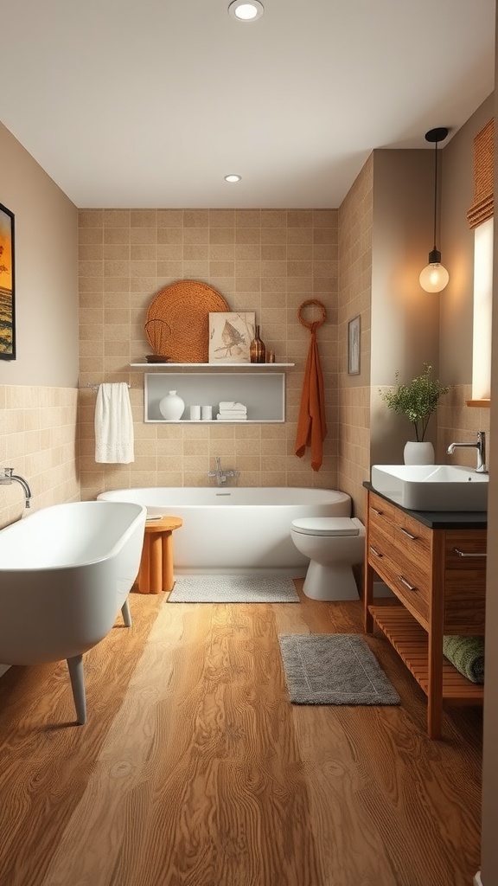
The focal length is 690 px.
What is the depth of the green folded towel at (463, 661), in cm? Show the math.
Endpoints: (475, 636), (475, 684)
Actual size ~ 18.0 cm
Size in the image = 684 - 636 = 48 px
Depth = focal length * actual size / size in the image = 690 * 18.0 / 48 = 258.8 cm
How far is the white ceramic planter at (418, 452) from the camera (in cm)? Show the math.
Endpoints: (403, 453), (434, 453)
Actual size ~ 16.9 cm
Size in the image = 434 - 403 = 31 px
Depth = focal length * actual size / size in the image = 690 * 16.9 / 31 = 376.2 cm
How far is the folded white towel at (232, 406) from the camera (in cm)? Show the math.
Endpoints: (218, 407), (246, 407)
Actual size ~ 21.5 cm
Size in the image = 246 - 218 = 28 px
Depth = focal length * actual size / size in the image = 690 * 21.5 / 28 = 529.8 cm
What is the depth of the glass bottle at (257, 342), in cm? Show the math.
Endpoints: (257, 325), (257, 363)
Actual size ~ 29.3 cm
Size in the image = 363 - 325 = 38 px
Depth = focal length * actual size / size in the image = 690 * 29.3 / 38 = 532.0 cm
